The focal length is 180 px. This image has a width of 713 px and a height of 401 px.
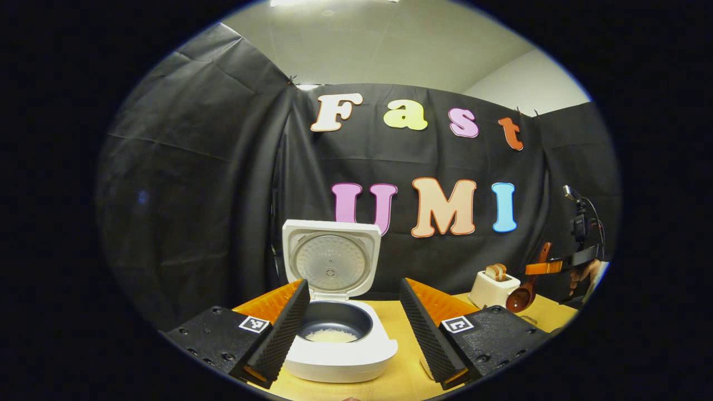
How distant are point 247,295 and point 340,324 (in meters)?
0.509

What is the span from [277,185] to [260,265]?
0.455m

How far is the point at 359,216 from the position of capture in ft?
2.828

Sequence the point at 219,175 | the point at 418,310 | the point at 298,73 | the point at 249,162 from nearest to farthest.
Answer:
the point at 418,310, the point at 219,175, the point at 249,162, the point at 298,73

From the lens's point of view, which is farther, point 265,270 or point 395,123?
point 395,123

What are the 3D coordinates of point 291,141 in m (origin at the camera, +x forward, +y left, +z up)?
(0.882, 0.360, 0.384)

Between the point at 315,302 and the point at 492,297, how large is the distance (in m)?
0.622

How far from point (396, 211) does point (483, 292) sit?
0.594 m

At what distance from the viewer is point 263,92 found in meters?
0.674

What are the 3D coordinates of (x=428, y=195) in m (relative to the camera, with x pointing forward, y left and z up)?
(0.818, -0.347, 0.044)

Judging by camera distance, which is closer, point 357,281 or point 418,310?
point 418,310

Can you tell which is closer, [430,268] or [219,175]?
[219,175]

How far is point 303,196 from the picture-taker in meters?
0.878

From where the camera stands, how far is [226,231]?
1.861 ft

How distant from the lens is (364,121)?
0.909 meters

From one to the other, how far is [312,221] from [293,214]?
18.58 inches

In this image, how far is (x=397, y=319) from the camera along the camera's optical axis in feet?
1.779

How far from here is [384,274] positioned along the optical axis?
2.680 ft

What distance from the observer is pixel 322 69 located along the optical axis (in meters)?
0.980

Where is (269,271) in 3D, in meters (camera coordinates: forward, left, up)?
(0.757, 0.440, -0.390)

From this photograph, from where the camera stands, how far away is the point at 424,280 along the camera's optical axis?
790mm

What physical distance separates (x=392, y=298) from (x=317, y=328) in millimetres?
546

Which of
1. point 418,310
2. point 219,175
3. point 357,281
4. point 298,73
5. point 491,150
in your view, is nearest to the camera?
point 418,310
